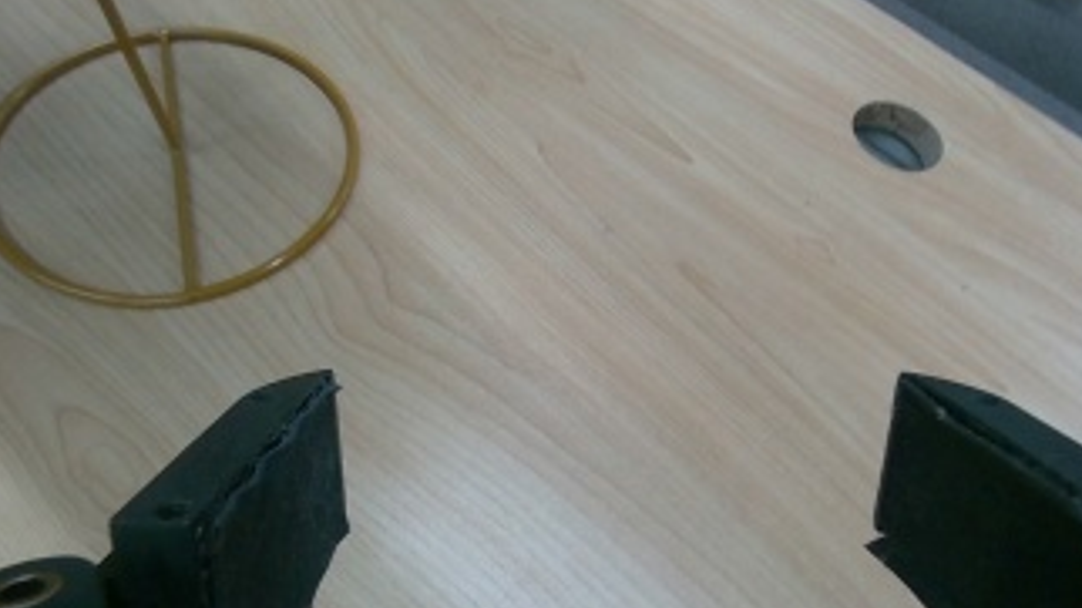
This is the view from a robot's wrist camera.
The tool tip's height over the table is 16.2 centimetres.
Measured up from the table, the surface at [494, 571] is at 0.0 centimetres.
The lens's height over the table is 26.3 centimetres.
